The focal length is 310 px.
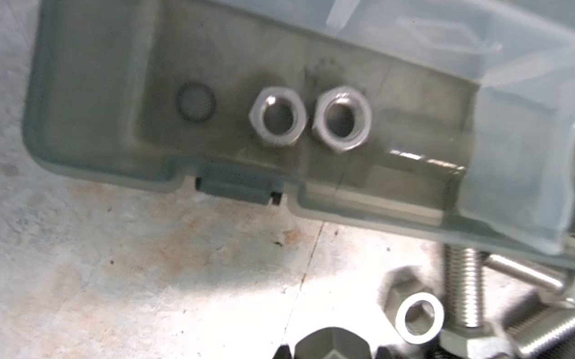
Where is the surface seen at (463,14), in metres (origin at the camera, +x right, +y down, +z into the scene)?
(0.051, -0.045, 0.084)

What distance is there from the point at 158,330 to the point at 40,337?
44 mm

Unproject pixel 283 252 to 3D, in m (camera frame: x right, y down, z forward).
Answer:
(-0.001, 0.031, 0.140)

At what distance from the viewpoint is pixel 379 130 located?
136 mm

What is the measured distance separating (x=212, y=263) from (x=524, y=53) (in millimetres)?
140

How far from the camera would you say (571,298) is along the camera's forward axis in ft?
0.415

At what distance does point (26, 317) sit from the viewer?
0.449 feet

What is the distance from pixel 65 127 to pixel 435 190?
140mm

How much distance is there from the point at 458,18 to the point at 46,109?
0.115 meters

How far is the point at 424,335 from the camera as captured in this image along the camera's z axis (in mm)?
135

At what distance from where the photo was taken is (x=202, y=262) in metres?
0.139

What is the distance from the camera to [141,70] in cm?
12.8

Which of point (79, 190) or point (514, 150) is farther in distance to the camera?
point (79, 190)

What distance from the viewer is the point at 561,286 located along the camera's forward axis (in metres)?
0.129

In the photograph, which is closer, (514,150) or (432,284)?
(514,150)

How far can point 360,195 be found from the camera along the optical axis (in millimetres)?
138

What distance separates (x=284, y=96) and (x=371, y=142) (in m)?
0.044

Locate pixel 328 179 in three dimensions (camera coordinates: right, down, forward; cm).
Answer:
(1.9, 0.0, 13.7)

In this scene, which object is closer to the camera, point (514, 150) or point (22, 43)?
point (514, 150)

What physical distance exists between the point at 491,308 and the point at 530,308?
0.024 metres

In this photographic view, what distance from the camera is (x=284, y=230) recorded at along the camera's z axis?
139mm
